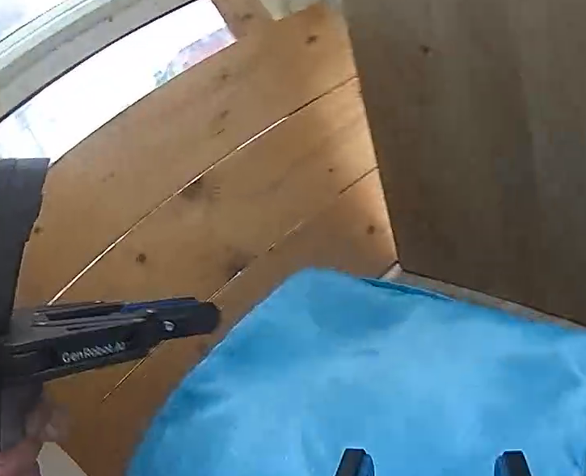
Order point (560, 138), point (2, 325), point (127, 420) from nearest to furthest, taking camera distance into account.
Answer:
1. point (2, 325)
2. point (560, 138)
3. point (127, 420)

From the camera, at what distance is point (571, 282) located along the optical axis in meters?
0.329

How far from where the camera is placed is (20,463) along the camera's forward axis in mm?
236

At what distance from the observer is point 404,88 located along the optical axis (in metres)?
0.407

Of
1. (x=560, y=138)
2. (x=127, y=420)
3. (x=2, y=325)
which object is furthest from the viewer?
(x=127, y=420)

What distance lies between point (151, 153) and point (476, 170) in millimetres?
256

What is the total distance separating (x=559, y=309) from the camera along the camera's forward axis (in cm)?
34.5

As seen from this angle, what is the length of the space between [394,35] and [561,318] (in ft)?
0.896

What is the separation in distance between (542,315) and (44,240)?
1.317ft

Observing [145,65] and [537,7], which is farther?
[145,65]

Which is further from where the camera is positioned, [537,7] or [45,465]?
[45,465]

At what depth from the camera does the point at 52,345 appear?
22.1 cm

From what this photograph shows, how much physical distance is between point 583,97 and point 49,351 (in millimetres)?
333

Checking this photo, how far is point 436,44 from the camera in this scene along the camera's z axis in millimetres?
359

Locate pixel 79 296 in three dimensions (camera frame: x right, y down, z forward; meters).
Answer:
(-0.173, 0.038, 0.372)

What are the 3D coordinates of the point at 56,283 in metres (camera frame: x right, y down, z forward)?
(-0.190, 0.026, 0.363)

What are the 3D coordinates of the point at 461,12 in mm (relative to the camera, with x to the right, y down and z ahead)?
(110, -169, 324)

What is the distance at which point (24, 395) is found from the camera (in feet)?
0.768

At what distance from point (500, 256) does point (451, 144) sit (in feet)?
0.335

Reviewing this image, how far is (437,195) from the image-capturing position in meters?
0.425

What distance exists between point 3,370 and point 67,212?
17.6cm

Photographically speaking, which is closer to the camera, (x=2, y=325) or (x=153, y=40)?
(x=2, y=325)

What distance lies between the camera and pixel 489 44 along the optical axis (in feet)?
1.038
